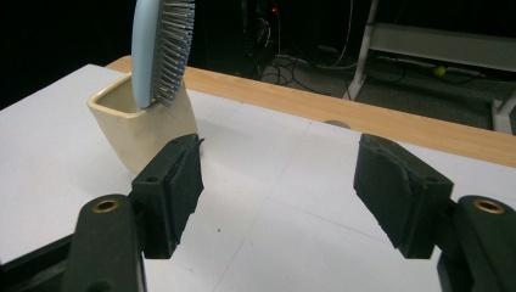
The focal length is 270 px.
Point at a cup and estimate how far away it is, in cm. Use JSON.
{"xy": [136, 130], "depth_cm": 25.1}
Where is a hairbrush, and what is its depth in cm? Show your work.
Position in the image: (160, 49)
Opposite edges: (132, 55), (188, 55)
Size in the image = 188 - 132 = 56 px
Real size ≈ 4.2 cm
Distance from the camera = focal length × real size / size in the image = 270 × 4.2 / 56 = 20.2 cm
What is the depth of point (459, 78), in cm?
165.8
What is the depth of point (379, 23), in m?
1.394
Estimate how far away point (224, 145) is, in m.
0.363
